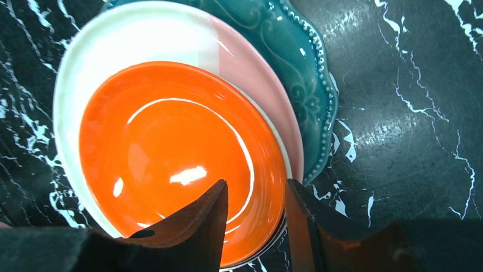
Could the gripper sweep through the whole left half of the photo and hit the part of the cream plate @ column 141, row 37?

Yes

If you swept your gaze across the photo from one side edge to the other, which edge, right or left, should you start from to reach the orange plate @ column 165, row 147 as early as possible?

Left

